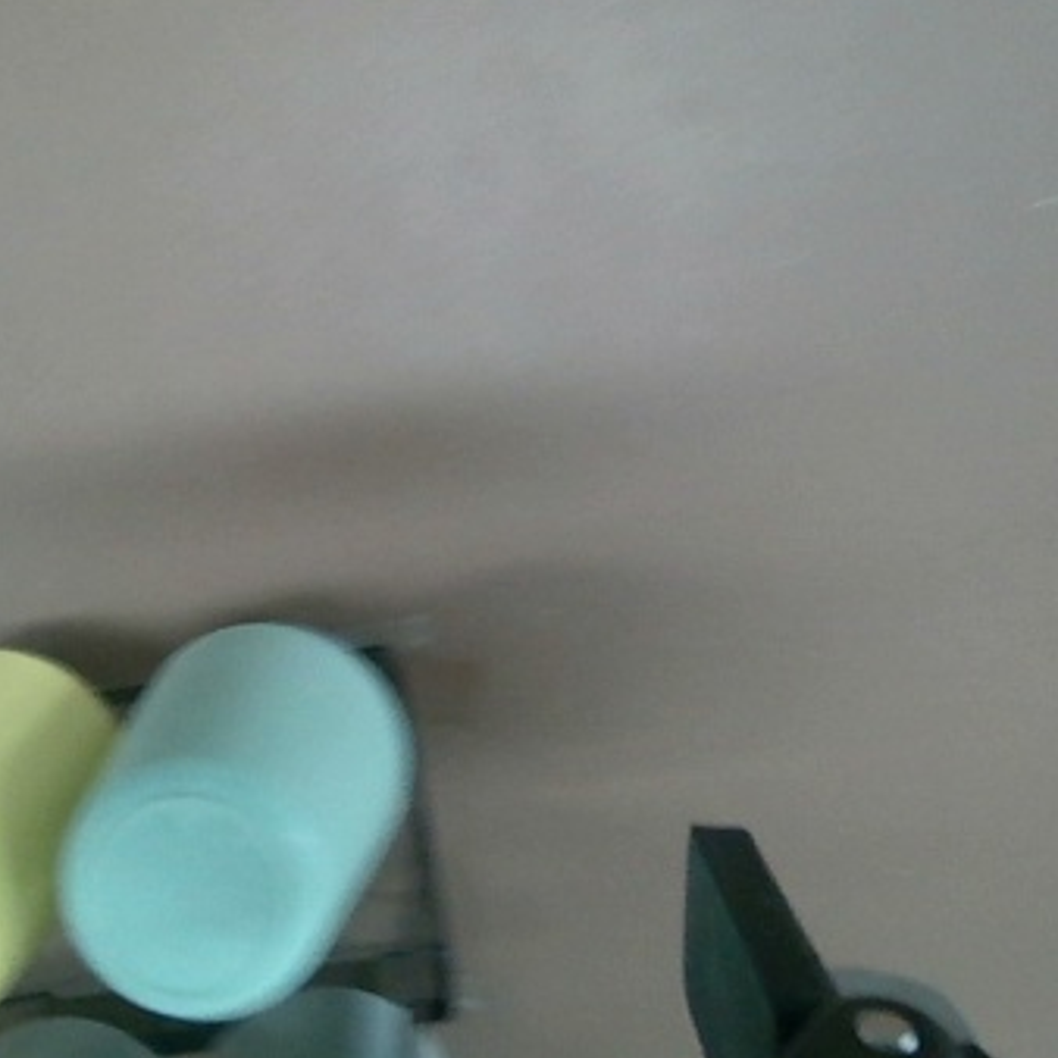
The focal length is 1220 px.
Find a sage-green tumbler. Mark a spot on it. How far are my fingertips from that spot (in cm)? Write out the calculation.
Where the fingertips would meet: pixel (341, 852), depth ≈ 16.4 cm
Sage-green tumbler: pixel (236, 824), depth ≈ 26.0 cm
Ahead = object depth − fingertip depth = 26.0 − 16.4 = 9.6 cm
Right of the fingertips ≈ -2.9 cm
Down from the fingertips ≈ 2.9 cm
Distance = √(ahead² + right² + down²) = √(9.6² + (-2.9)² + 2.9²) = 10.4 cm
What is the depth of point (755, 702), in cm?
41.0
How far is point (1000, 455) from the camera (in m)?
0.40
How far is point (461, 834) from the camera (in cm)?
41.6
